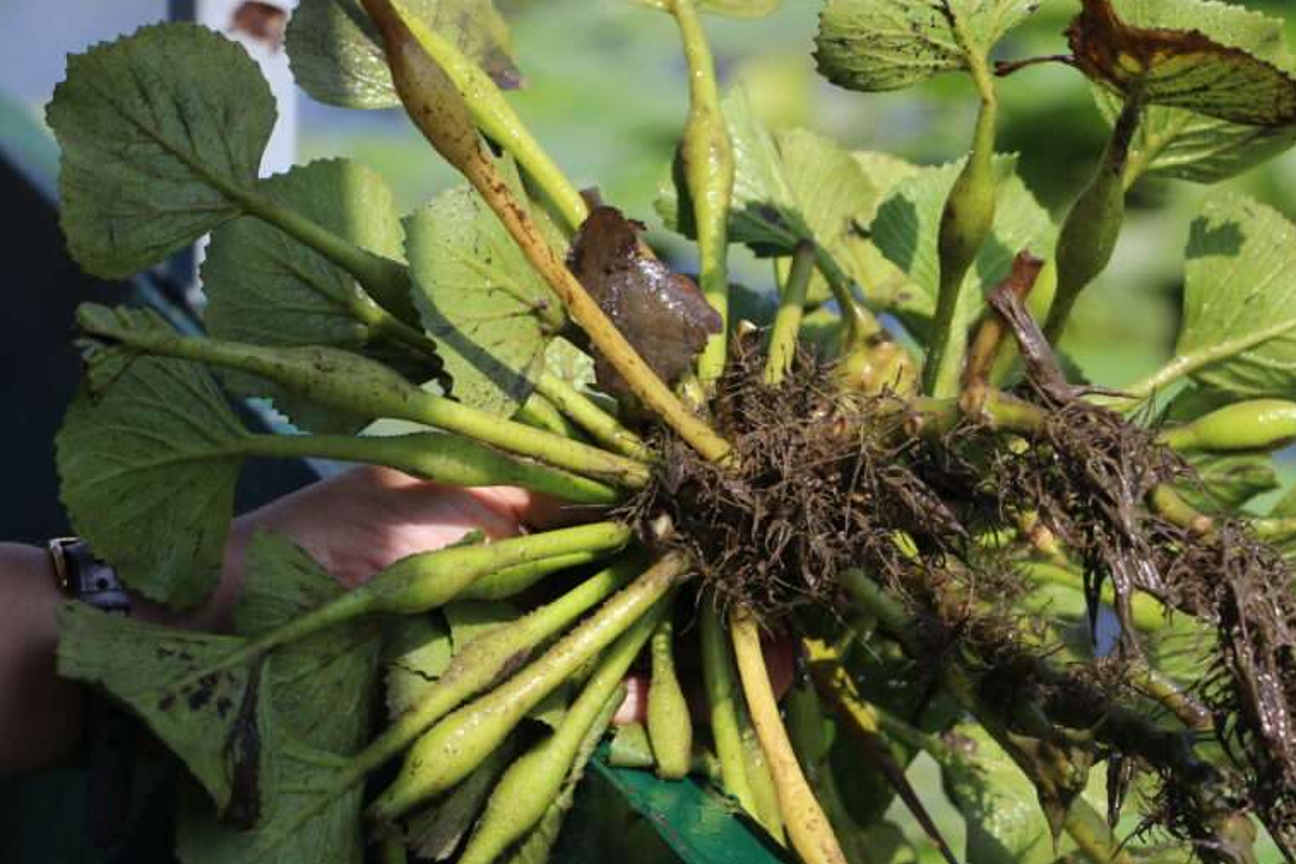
Measured across, the thick stem at pixel (368, 392) comes to 1.3 cm.
The longest measurement of the thick stem at pixel (368, 392) is around 14.3 cm.
From the viewpoint of this photo, the thick stem at pixel (368, 392) is 76.9 cm away.
